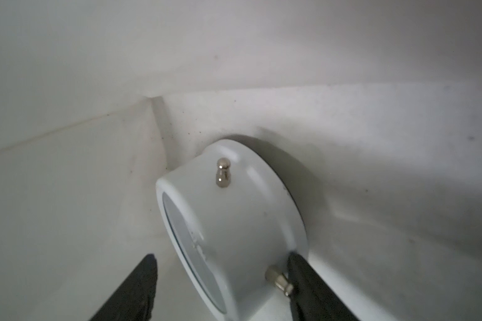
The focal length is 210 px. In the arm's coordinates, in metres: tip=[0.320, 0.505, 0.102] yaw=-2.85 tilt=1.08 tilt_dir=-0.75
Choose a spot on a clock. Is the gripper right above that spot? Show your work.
Clock: pixel (238, 215)
Where the gripper would land: (229, 263)
Error right in the image: about 0.008 m
Error up in the image: about 0.020 m
Image right, in the arm's axes = (cos(yaw), sin(yaw)) = (cos(-2.85), sin(-2.85)) = (-0.958, -0.287)
Image up, in the arm's axes = (-sin(yaw), cos(yaw)) = (0.287, -0.958)
Move = error right * image right + error up * image up = 0.008 * (-0.958, -0.287) + 0.020 * (0.287, -0.958) = (-0.002, -0.021) m
Goal = tip + move = (0.320, 0.505) + (-0.002, -0.021) = (0.318, 0.484) m
Length of the move = sqrt((-0.002)^2 + (-0.021)^2) = 0.021 m
Lined up (within 0.02 m)? 0.021 >= 0.02, so no
